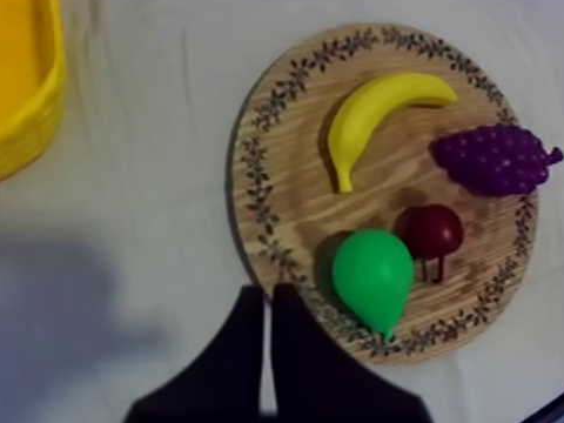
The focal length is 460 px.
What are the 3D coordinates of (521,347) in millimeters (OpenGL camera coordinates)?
(264, -147, -432)

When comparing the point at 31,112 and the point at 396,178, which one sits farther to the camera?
the point at 396,178

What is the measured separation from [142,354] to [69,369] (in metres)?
0.07

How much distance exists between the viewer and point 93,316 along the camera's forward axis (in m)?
0.34

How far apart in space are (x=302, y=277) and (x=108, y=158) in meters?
0.19

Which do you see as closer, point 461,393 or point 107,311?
point 107,311

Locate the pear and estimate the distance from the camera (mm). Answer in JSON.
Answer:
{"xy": [374, 280], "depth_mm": 346}

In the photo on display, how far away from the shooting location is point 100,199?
35.9cm

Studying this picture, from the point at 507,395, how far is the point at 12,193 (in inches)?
20.84

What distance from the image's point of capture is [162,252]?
14.39 inches

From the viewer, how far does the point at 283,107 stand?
15.63 inches

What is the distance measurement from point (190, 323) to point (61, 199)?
15.2 centimetres

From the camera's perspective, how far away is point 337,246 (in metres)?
0.40

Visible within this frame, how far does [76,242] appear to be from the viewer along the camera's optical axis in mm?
349

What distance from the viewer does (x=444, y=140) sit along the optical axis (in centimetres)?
42.1

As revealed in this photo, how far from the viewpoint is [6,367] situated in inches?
12.55

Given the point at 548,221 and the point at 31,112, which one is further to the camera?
the point at 548,221

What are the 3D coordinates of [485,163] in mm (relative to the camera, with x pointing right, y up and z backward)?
(195, 46, -402)
